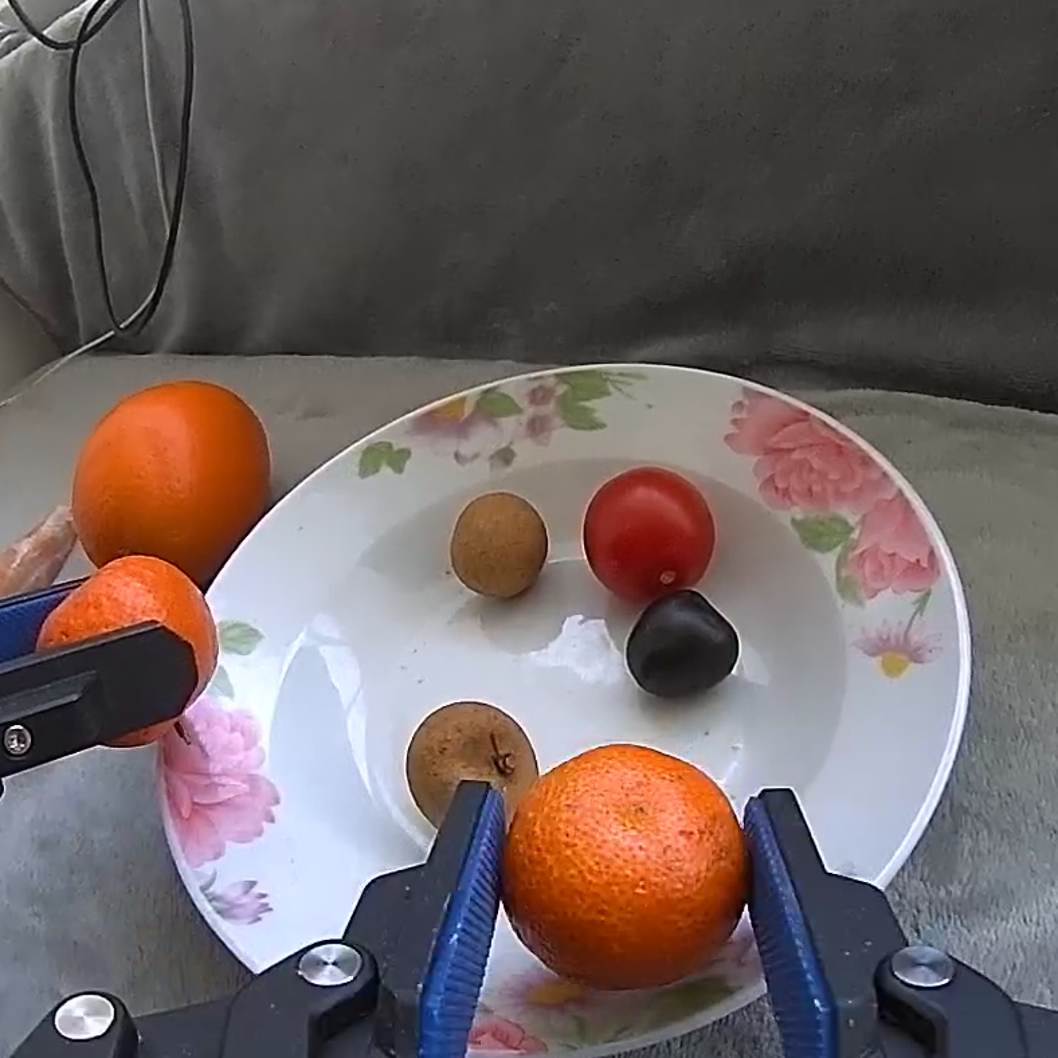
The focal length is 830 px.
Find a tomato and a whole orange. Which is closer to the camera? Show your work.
Tomato: pixel (650, 524), depth ~ 18.8 cm
Whole orange: pixel (627, 869), depth ~ 10.3 cm
Depths: 10.3 < 18.8
Closer: whole orange
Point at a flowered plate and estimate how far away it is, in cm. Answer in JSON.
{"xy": [344, 615], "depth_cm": 20.6}
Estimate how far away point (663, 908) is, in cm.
10.1
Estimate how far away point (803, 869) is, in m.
0.10
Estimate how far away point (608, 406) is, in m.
0.22
